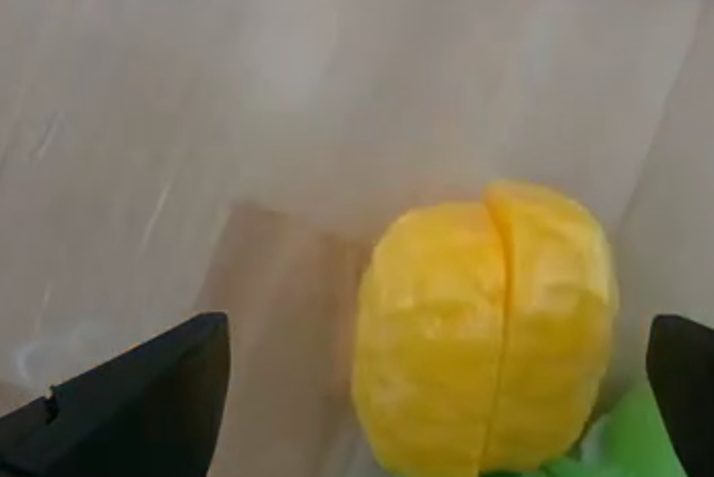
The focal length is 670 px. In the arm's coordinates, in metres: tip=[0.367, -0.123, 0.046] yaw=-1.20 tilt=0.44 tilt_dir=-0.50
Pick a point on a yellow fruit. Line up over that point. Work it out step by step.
Yellow fruit: pixel (488, 302)
Where the gripper would land: (414, 325)
Offset right in the picture ≈ 0.012 m
Offset up in the picture ≈ 0.004 m
Picture right, in the arm's axes = (cos(yaw), sin(yaw)) = (cos(-1.20), sin(-1.20)) = (0.362, -0.932)
Picture up, in the arm's axes = (-sin(yaw), cos(yaw)) = (0.932, 0.362)
Move = offset right × picture right + offset up × picture up = 0.012 × (0.362, -0.932) + 0.004 × (0.932, 0.362) = (0.008, -0.010) m
Target = tip + move = (0.367, -0.123) + (0.008, -0.010) = (0.375, -0.133) m
Length of the move = √(0.008² + (-0.010)²) = 0.013 m
Already lined up (within 0.02 m)? 0.013 < 0.02, so yes
